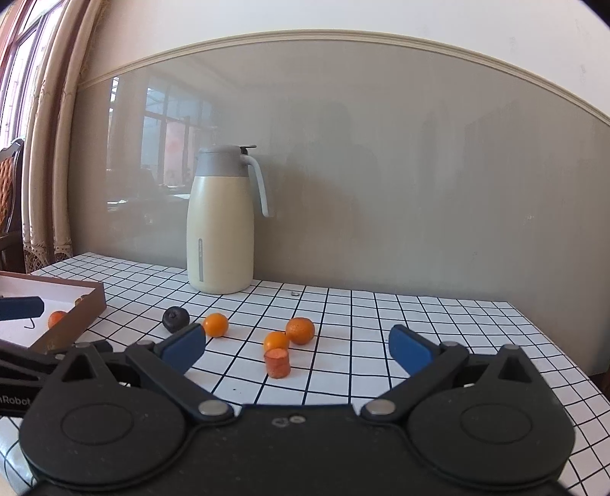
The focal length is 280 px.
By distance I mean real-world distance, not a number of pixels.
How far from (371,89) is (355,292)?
0.425m

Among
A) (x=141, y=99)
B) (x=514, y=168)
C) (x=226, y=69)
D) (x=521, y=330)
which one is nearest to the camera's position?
(x=521, y=330)

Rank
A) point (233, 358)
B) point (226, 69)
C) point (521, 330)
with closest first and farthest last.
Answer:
point (233, 358) → point (521, 330) → point (226, 69)

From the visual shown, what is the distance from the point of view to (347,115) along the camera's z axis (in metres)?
0.521

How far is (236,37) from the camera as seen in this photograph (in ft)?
1.676

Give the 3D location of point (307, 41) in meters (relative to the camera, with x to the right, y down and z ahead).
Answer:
(0.020, -0.479, 0.493)

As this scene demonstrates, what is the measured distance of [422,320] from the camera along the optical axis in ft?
1.492

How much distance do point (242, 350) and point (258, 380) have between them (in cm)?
6.3

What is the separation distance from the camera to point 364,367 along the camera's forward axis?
12.92 inches

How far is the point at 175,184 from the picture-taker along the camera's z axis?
0.619 m

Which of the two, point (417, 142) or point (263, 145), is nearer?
point (417, 142)

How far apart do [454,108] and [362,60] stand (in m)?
0.221

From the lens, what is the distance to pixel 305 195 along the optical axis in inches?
22.62

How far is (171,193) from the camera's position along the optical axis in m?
0.626

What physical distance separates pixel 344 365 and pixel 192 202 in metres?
0.379

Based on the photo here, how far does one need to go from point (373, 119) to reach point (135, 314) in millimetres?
569

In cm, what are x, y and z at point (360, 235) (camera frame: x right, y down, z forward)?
(12.7, -4.8, 57.3)

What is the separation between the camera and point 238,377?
11.68 inches

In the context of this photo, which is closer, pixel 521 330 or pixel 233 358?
pixel 233 358

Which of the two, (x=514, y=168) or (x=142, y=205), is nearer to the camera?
(x=514, y=168)

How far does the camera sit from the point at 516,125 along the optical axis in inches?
17.60

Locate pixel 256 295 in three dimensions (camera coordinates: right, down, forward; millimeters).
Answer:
(-78, 67, 529)

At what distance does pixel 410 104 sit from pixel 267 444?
616 mm
